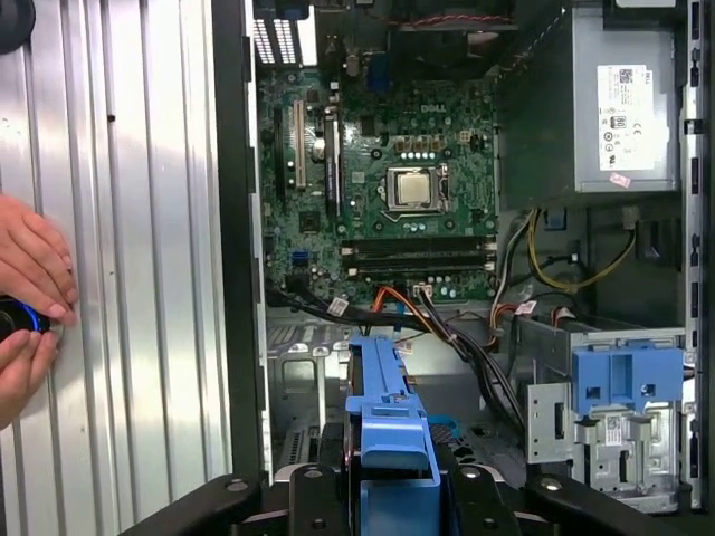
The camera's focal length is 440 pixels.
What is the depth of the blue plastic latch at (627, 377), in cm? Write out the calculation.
Real size ≈ 8.3 cm
Edges: (572, 382), (681, 373)
Size in the image = √((681 - 572)² + (382 - 373)²) = 109 px
Distance = focal length · real size / size in the image = 440 · 8.3 / 109 = 33.5 cm
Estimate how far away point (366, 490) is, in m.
0.113
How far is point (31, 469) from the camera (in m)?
0.472
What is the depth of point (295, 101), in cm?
44.3
